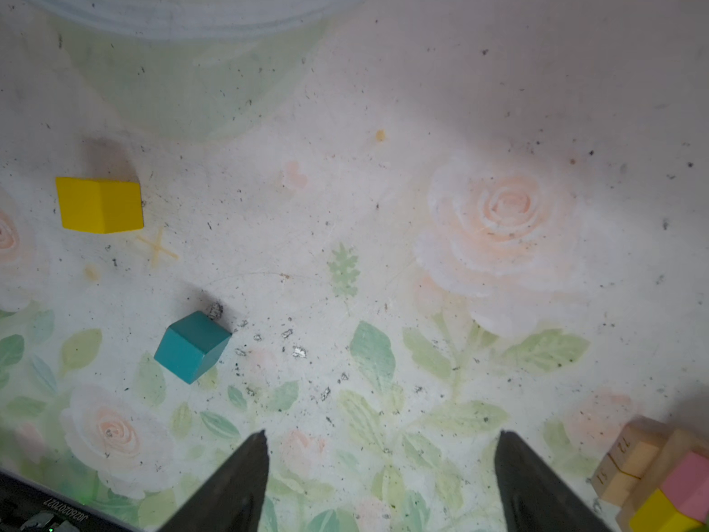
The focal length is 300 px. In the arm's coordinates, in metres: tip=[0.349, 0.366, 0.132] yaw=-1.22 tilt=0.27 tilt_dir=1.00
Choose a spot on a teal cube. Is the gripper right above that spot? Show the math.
Teal cube: pixel (196, 338)
Going straight down, the gripper lands at: (408, 309)
Error right in the picture ~ -0.143 m
Error up in the picture ~ -0.017 m
Picture right, in the arm's axes = (cos(yaw), sin(yaw)) = (cos(-1.22), sin(-1.22)) = (0.344, -0.939)
Picture up, in the arm's axes = (-sin(yaw), cos(yaw)) = (0.939, 0.344)
Move = error right * picture right + error up * picture up = -0.143 * (0.344, -0.939) + (-0.017) * (0.939, 0.344) = (-0.065, 0.128) m
Target = tip + move = (0.349, 0.366) + (-0.065, 0.128) = (0.284, 0.494) m
Length of the move = sqrt((-0.065)**2 + 0.128**2) = 0.144 m
Lined up (within 0.02 m)? 0.144 >= 0.02, so no
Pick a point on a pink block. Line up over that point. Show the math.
Pink block: pixel (697, 483)
Going straight down, the gripper lands at: (408, 309)
Error right in the picture ~ 0.162 m
Error up in the picture ~ -0.070 m
Picture right, in the arm's axes = (cos(yaw), sin(yaw)) = (cos(-1.22), sin(-1.22)) = (0.344, -0.939)
Picture up, in the arm's axes = (-sin(yaw), cos(yaw)) = (0.939, 0.344)
Move = error right * picture right + error up * picture up = 0.162 * (0.344, -0.939) + (-0.070) * (0.939, 0.344) = (-0.010, -0.176) m
Target = tip + move = (0.349, 0.366) + (-0.010, -0.176) = (0.339, 0.190) m
Length of the move = sqrt((-0.010)**2 + (-0.176)**2) = 0.176 m
Lined up before moving (within 0.02 m)? 0.176 >= 0.02, so no
